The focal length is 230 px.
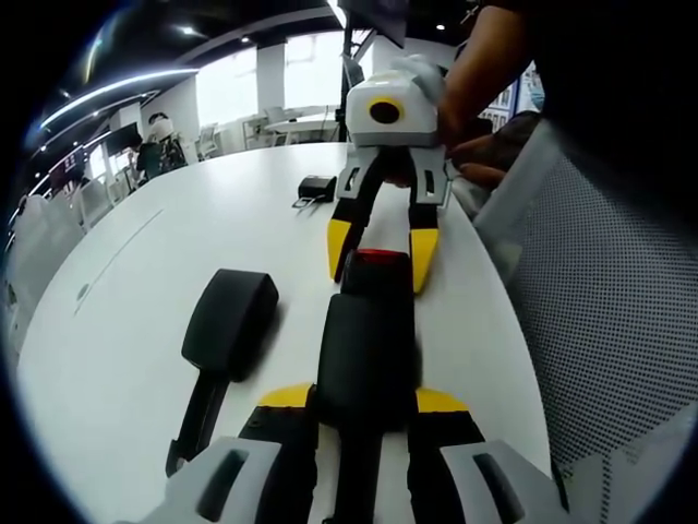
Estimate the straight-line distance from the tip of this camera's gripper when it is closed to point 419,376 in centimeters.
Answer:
3.8

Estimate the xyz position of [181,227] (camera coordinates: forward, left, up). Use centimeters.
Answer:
(25.3, 24.9, 6.8)

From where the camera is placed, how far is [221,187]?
358mm

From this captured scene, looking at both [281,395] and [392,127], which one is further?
[392,127]

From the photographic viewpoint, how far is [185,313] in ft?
0.50

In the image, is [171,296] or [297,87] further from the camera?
[297,87]

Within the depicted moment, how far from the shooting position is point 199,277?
0.601ft

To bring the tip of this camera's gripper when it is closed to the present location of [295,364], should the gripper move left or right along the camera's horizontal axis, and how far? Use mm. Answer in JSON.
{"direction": "left", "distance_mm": 42}

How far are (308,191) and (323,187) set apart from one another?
0.02 metres

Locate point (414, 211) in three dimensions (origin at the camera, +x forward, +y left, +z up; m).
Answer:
(0.175, -0.046, 0.051)

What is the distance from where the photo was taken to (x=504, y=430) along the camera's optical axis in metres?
0.10

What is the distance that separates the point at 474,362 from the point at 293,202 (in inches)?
10.86

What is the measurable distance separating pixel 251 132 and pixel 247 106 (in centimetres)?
59.9

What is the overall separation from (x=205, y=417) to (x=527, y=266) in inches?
11.40

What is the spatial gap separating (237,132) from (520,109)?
14.383ft

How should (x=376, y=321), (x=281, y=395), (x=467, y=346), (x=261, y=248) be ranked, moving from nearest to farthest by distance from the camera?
1. (x=281, y=395)
2. (x=376, y=321)
3. (x=467, y=346)
4. (x=261, y=248)

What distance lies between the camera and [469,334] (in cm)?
15.1

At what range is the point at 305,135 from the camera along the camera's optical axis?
6.338 feet

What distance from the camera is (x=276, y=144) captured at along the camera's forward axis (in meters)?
1.93

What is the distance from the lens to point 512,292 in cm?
19.6

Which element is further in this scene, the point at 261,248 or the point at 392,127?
the point at 261,248

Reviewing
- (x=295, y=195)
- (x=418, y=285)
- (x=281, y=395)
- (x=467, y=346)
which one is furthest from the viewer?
(x=295, y=195)

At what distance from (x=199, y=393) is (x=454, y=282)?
212 millimetres

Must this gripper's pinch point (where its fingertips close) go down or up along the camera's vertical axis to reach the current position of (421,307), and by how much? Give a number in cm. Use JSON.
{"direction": "up", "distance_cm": 3.5}

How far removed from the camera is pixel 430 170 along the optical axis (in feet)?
0.59

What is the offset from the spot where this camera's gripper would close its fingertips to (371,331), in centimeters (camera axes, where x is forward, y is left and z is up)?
(0.2, -0.4, 3.0)

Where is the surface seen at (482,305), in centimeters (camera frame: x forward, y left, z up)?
(17.1, -10.4, -2.4)
